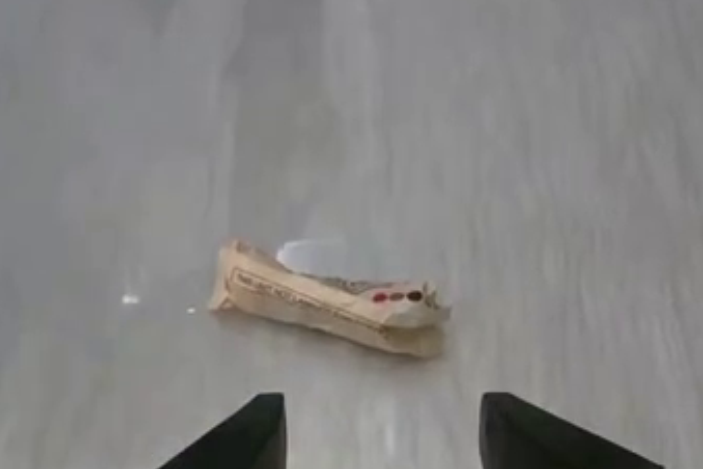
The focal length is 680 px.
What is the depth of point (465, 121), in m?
0.25
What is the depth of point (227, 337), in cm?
21.9
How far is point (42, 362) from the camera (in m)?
0.22
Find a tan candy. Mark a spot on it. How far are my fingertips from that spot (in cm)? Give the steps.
Where the fingertips would meet: at (385, 436), depth ≈ 11.0 cm
Tan candy: at (328, 299), depth ≈ 19.8 cm
Forward = object depth - fingertip depth = 19.8 - 11.0 = 8.8 cm
Right of the fingertips ≈ -0.8 cm
Down from the fingertips ≈ -2.4 cm
Distance = √(forward² + right² + down²) = √(8.8² + (-0.8)² + (-2.4)²) = 9.2 cm
